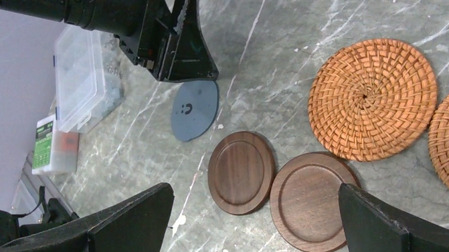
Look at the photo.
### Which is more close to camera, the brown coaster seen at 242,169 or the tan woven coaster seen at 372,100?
The tan woven coaster

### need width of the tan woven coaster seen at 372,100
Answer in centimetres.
Approx. 10.6 cm

